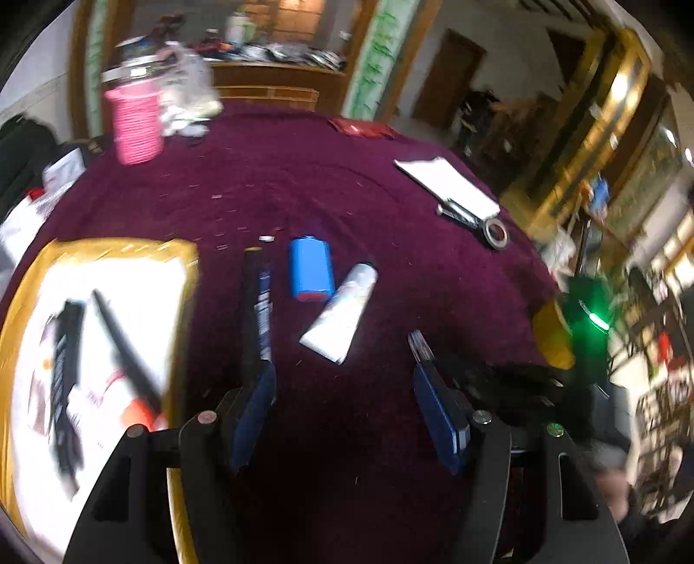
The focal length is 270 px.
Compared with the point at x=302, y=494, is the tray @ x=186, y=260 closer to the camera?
no

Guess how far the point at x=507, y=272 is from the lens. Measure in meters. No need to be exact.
0.36 m

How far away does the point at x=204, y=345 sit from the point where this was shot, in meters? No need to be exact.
0.18 m

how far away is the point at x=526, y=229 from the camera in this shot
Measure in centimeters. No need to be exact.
174 cm

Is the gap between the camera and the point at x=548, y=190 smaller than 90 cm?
no

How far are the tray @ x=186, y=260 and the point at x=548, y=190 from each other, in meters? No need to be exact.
2.32 m

